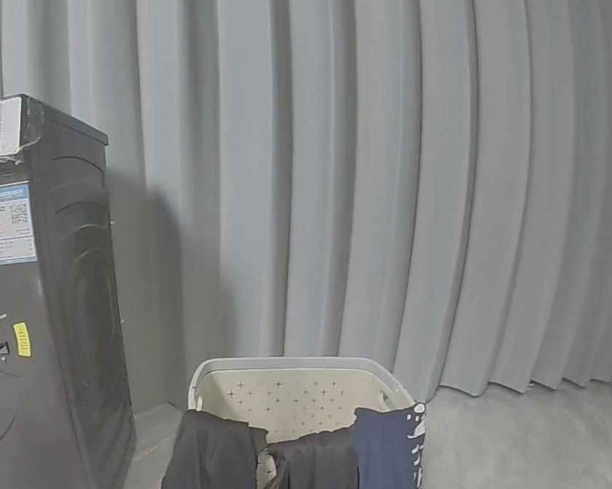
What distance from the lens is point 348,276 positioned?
119.6cm

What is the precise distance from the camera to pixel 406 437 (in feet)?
1.683

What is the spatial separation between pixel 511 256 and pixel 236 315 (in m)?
0.930

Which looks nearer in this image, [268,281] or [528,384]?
[268,281]

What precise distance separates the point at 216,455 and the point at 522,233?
49.32 inches

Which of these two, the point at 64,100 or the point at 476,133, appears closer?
the point at 64,100

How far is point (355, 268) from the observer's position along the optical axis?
1.193 m

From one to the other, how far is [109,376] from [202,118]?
2.334 feet

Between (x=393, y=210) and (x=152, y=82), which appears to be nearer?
(x=152, y=82)

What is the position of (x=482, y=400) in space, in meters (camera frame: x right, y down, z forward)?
(0.706, 0.550, 1.351)

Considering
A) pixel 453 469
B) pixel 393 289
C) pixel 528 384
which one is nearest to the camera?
pixel 453 469

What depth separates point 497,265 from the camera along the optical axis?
4.186 feet

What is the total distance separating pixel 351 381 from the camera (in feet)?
2.543

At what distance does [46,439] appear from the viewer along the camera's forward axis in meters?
0.473

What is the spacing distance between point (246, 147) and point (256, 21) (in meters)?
0.345

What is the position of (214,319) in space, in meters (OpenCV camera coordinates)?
(-0.272, 0.221, 1.102)

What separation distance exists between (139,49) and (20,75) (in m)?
0.331

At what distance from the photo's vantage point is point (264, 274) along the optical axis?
1.068 metres

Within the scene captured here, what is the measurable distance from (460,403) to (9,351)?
1.422 meters

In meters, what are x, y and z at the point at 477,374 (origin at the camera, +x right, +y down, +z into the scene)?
(0.649, 0.439, 1.320)

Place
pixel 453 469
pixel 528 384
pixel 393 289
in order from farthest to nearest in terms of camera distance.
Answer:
pixel 528 384, pixel 393 289, pixel 453 469

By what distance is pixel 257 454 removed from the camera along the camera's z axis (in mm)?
478

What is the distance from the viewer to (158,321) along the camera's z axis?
1.064 m
